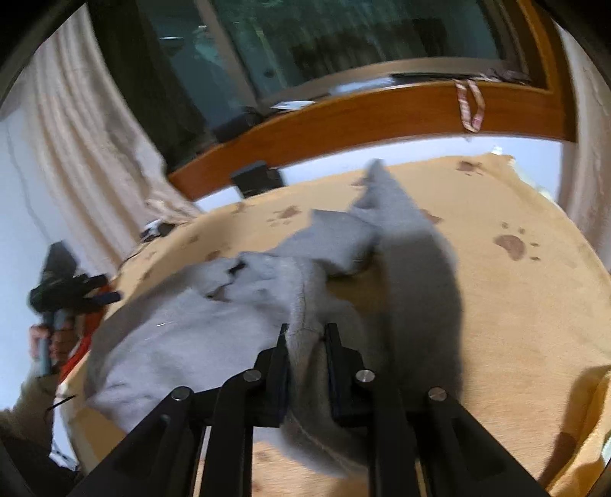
Prompt: How far off is the wooden windowsill at column 382, row 115 from whoever took this picture? If something is missing from the image, reply "absent".
Response: 364mm

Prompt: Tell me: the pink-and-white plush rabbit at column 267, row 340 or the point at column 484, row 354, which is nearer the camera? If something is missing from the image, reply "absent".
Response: absent

Prompt: Would you say the point at column 449, row 157 lies more than 200mm from where the camera is? (yes/no)
Response: Yes

Prompt: How far away does the sweater at column 214, row 329 sit from the point where this was shot? If something is missing from the image, reply "absent".
Response: 163mm

